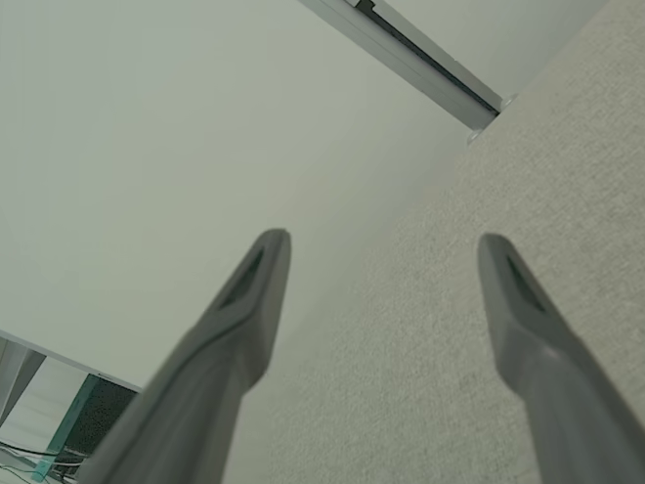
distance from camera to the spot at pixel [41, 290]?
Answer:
Close to 107.0 centimetres.
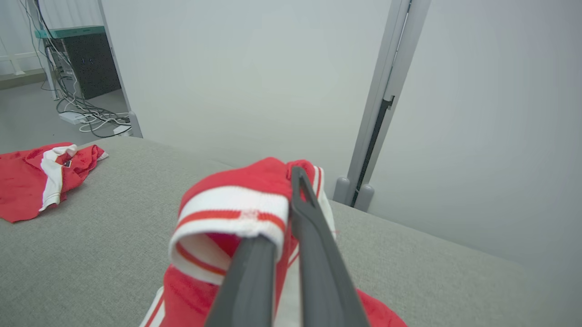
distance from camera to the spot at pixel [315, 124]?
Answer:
Close to 63.9 centimetres.
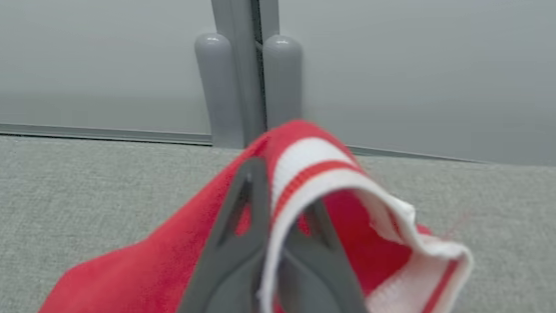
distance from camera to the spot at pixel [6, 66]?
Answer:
Close to 55.9 centimetres.
